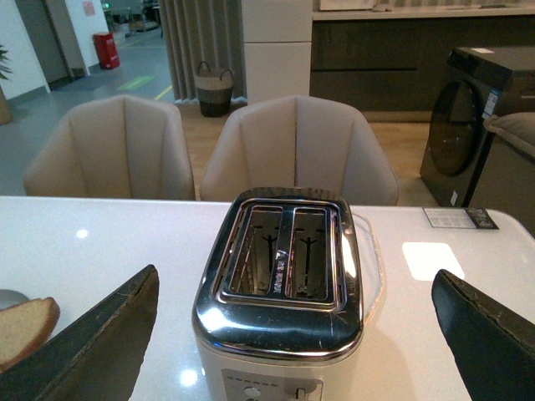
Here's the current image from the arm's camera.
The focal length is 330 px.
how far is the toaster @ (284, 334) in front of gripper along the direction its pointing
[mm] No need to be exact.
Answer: 107 mm.
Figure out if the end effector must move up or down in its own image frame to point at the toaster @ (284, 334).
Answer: Down.
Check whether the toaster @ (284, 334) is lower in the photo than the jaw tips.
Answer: Yes.
